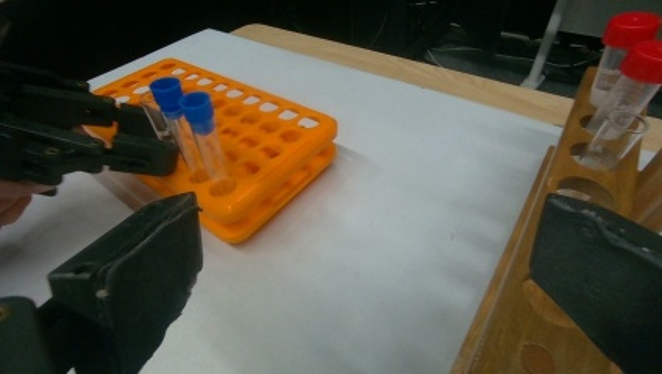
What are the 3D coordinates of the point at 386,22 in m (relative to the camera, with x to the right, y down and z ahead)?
(0.244, -0.716, 1.474)

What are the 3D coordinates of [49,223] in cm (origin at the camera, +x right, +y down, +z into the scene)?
(-23.3, 3.1, 27.8)

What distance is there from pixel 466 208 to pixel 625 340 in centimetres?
20.2

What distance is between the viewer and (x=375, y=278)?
22.4 centimetres

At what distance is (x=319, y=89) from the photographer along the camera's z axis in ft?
1.32

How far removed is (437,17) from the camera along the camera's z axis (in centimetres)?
181.5

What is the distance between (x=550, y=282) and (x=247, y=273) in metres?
0.19

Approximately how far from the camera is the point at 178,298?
0.249ft

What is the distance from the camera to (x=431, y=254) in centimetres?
23.4

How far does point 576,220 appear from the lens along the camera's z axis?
72 mm

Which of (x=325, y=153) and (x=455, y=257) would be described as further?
(x=325, y=153)

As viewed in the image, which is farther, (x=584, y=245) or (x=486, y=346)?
(x=486, y=346)

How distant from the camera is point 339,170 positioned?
30.1 centimetres

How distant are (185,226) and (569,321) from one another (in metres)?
0.12

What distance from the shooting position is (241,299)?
0.22 m

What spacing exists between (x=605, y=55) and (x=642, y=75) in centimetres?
4.5

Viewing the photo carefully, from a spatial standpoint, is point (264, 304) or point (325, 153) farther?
point (325, 153)

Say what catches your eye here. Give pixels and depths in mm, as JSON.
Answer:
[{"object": "red-capped tubes", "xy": [625, 66], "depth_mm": 155}]
